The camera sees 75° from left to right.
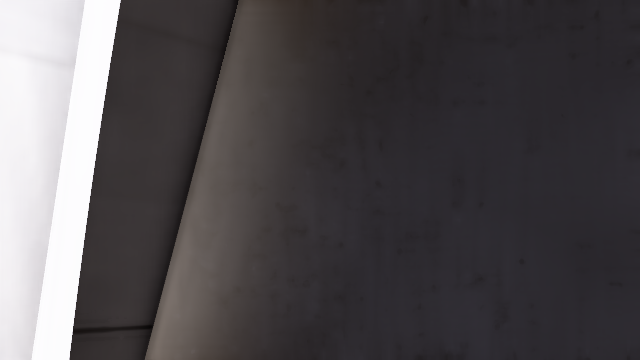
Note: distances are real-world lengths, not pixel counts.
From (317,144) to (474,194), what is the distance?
5.06 inches

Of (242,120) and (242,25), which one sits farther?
(242,25)

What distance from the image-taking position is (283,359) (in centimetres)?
27.8

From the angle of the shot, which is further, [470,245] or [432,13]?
[432,13]

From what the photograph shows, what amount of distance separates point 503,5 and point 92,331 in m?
0.60

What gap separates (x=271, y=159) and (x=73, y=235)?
30.8cm

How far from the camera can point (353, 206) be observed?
23.4 centimetres

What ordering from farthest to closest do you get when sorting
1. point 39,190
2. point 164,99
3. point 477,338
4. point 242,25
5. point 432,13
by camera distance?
point 164,99
point 242,25
point 39,190
point 432,13
point 477,338

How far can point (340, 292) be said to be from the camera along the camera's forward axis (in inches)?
9.21

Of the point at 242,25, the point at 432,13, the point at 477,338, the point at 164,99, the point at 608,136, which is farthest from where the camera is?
the point at 164,99

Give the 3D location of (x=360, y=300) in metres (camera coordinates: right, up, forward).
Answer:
(0.021, -0.063, 0.219)

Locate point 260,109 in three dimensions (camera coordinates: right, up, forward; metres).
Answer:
(-0.052, 0.061, 0.364)

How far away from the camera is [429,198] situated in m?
0.19

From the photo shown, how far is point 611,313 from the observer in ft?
0.40

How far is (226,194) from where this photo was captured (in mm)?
409

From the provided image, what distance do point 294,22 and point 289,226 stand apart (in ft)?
0.53

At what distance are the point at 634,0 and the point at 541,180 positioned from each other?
61 mm

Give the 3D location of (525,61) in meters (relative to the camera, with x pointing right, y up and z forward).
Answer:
(0.077, 0.044, 0.156)

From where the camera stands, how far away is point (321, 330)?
24.5cm

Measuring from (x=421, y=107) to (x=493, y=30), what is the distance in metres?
0.04

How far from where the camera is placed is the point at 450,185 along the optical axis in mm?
178

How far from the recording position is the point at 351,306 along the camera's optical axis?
0.22m
